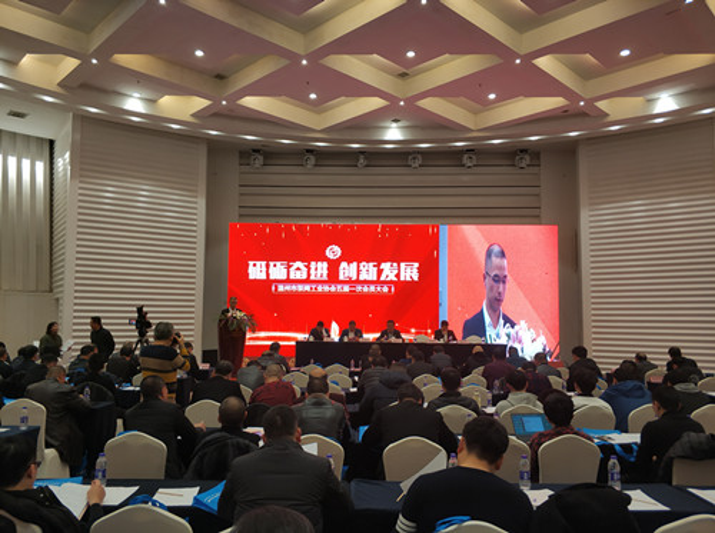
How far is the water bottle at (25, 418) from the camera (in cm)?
517.1
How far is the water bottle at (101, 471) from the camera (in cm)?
319.9
